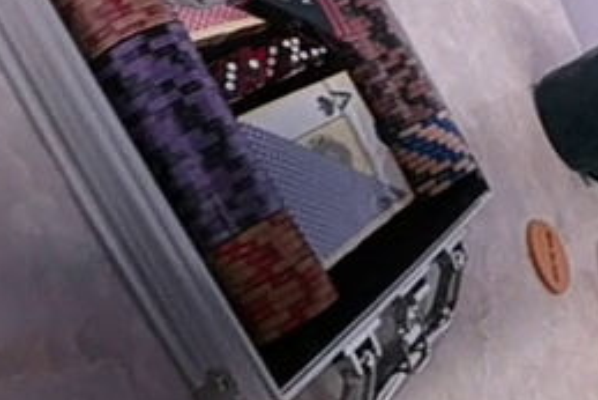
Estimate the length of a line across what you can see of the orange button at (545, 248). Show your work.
Real size ≈ 4.8 cm
Opposite edges: (537, 221), (561, 294)
Size in pixels = sqrt((561 - 537)^2 + (294 - 221)^2) = 77 px
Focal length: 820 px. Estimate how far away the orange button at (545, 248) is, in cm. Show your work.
Distance = focal length * real size / size in pixels = 820 * 4.8 / 77 = 51.1 cm
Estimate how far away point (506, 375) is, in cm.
41.7
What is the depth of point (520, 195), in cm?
50.2
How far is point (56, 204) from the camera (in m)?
0.249
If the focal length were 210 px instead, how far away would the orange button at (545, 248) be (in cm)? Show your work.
Distance = focal length * real size / size in pixels = 210 * 4.8 / 77 = 13.1 cm
